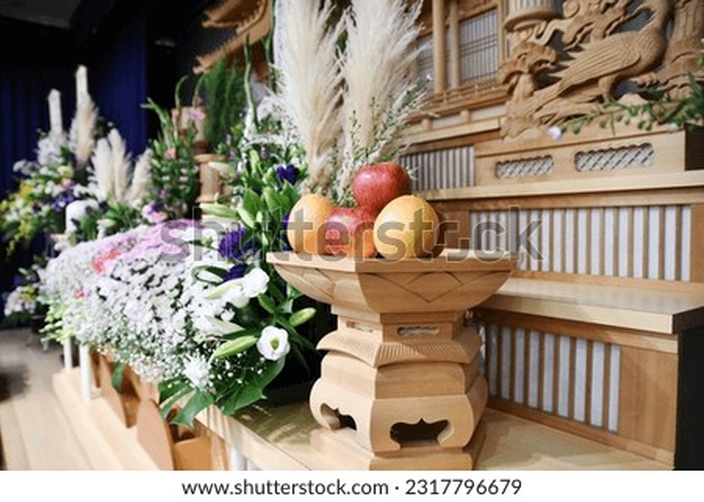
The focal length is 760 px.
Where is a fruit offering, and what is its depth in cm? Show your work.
Pixel: (405, 229)
Edges: (377, 251), (432, 207)
Size in pixels = sqrt((432 - 377)^2 + (251 - 207)^2) = 70 px
Actual size ≈ 9.6 cm
Depth = focal length * actual size / size in pixels = 760 * 9.6 / 70 = 104.2 cm
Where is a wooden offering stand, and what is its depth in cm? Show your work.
Pixel: (399, 357)
Edges: (399, 466), (402, 260)
Size in pixels = sqrt((402 - 399)^2 + (466 - 260)^2) = 206 px
Actual size ≈ 28.4 cm
Depth = focal length * actual size / size in pixels = 760 * 28.4 / 206 = 104.8 cm
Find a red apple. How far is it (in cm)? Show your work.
Pixel: (380, 185)
Edges: (352, 194), (409, 175)
Size in pixels = sqrt((409 - 352)^2 + (194 - 175)^2) = 60 px
Actual size ≈ 8.8 cm
Depth = focal length * actual size / size in pixels = 760 * 8.8 / 60 = 111.5 cm
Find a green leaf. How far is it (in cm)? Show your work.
Pixel: (251, 388)
Edges: (222, 412), (285, 360)
Size in pixels = sqrt((285 - 222)^2 + (412 - 360)^2) = 82 px
Actual size ≈ 13.1 cm
Depth = focal length * actual size / size in pixels = 760 * 13.1 / 82 = 121.4 cm
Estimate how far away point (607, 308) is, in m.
1.085
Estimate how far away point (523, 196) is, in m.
1.389
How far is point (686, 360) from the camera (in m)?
1.057
